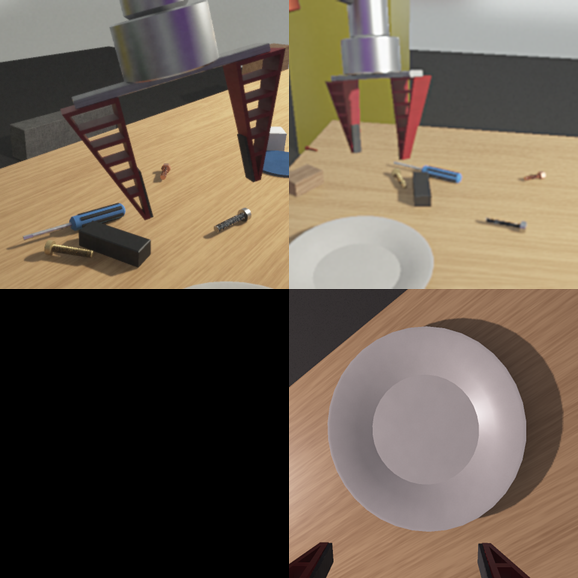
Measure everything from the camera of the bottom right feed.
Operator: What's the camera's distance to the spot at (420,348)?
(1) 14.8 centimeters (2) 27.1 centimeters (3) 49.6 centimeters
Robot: 2
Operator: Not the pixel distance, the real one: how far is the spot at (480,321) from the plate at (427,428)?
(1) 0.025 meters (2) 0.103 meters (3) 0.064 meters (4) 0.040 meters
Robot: 2
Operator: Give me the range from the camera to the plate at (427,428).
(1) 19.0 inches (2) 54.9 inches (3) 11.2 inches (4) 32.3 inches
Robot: 3
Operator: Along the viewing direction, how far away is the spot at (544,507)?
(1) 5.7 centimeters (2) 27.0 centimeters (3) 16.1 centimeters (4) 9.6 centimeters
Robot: 2
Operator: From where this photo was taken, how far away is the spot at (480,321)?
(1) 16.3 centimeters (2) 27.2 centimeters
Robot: 2
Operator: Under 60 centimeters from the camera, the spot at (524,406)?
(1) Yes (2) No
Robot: 1
